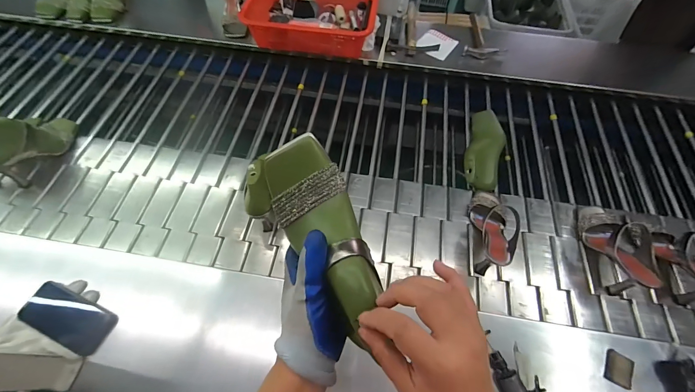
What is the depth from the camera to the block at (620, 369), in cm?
55.9
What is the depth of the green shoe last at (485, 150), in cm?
82.7
